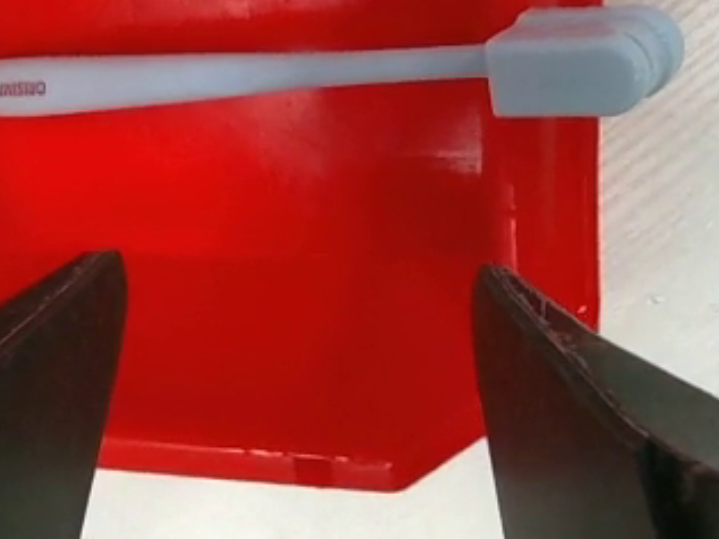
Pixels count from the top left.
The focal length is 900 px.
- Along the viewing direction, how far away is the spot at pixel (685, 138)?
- Close to 8.3 in.
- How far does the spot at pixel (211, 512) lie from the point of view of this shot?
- Estimated at 11.6 in.
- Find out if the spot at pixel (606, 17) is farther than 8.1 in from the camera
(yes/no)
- No.
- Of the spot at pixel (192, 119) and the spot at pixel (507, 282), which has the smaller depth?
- The spot at pixel (507, 282) is nearer.
